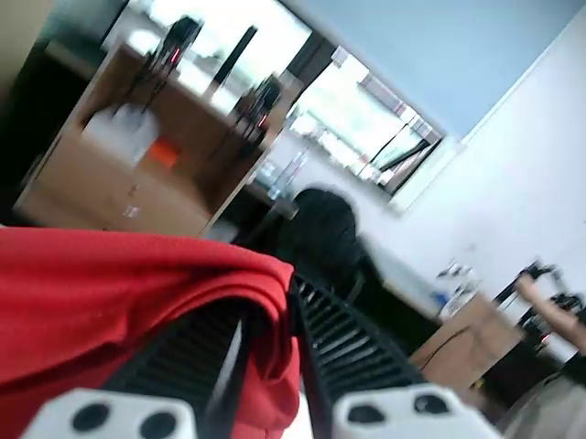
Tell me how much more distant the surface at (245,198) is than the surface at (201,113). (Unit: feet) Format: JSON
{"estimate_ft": 1.2}

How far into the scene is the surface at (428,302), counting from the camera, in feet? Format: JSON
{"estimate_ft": 8.1}

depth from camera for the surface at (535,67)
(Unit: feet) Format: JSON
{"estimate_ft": 8.0}

